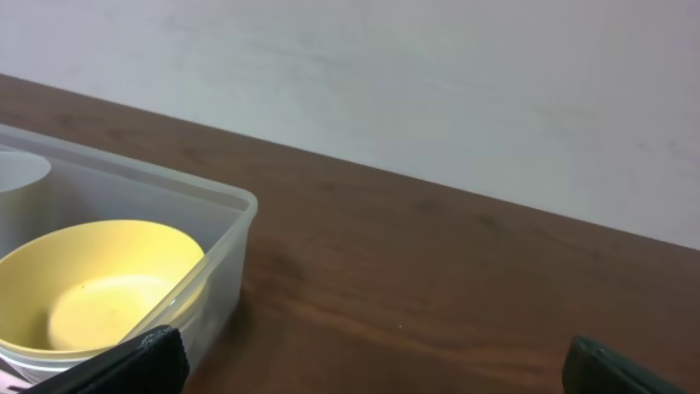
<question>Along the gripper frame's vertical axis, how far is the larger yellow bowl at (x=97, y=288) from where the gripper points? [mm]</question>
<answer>down: 80</answer>
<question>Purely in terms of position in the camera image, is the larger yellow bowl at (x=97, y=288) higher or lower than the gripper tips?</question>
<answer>higher</answer>
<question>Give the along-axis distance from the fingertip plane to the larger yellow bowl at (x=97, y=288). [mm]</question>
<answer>146</answer>
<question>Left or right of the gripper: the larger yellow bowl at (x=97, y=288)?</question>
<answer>left</answer>
